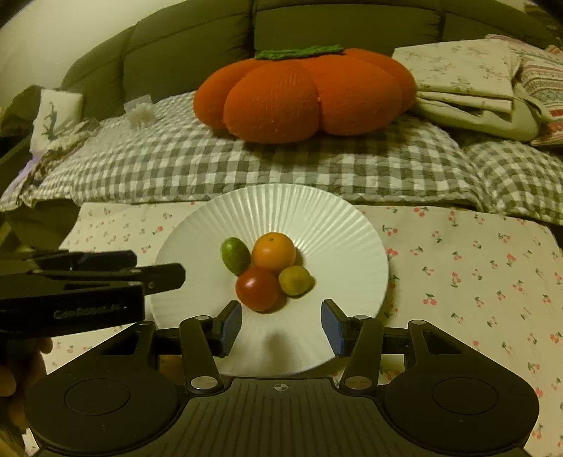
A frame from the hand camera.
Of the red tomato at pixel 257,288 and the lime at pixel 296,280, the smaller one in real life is the lime.
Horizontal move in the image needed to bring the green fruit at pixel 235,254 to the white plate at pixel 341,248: right.
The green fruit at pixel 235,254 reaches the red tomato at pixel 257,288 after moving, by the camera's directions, 23 mm to the right, 27 mm down and 27 mm back.
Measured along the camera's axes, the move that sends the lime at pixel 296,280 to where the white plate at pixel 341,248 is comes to 44 mm to the right, 27 mm up and 21 mm forward.
